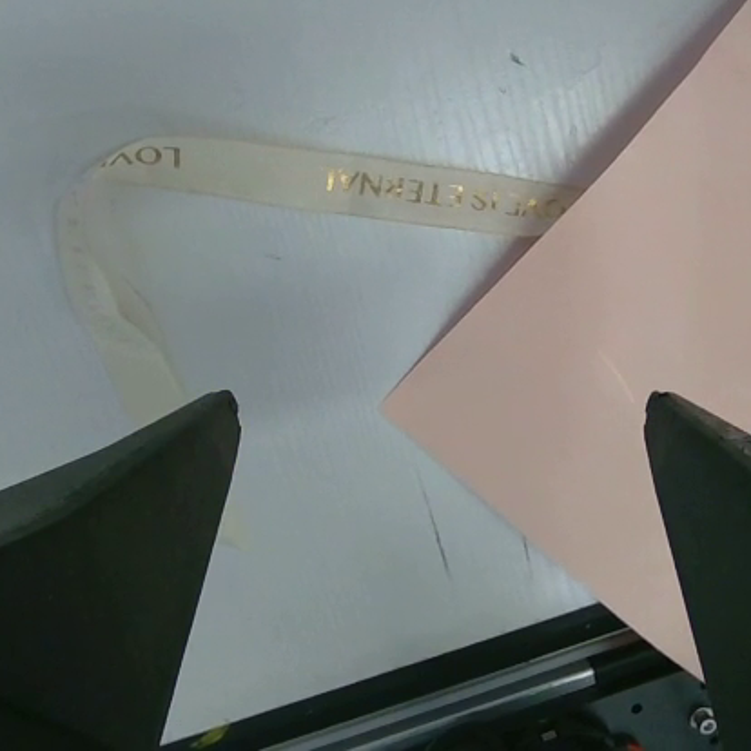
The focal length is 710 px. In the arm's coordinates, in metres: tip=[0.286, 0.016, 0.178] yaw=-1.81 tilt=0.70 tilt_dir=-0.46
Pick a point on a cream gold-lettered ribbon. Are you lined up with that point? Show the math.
Cream gold-lettered ribbon: at (367, 187)
Going straight down, the gripper lands at: (375, 291)
Error right in the image ≈ -0.003 m
Error up in the image ≈ 0.043 m
Image right, in the arm's axes = (cos(yaw), sin(yaw)) = (cos(-1.81), sin(-1.81)) = (-0.237, -0.972)
Image up, in the arm's axes = (-sin(yaw), cos(yaw)) = (0.972, -0.237)
Move = error right × image right + error up × image up = -0.003 × (-0.237, -0.972) + 0.043 × (0.972, -0.237) = (0.043, -0.007) m
Goal = tip + move = (0.286, 0.016) + (0.043, -0.007) = (0.329, 0.009) m
Length of the move = √(0.043² + (-0.007)²) = 0.044 m
Lined up (within 0.02 m)? 0.044 ≥ 0.02, so no
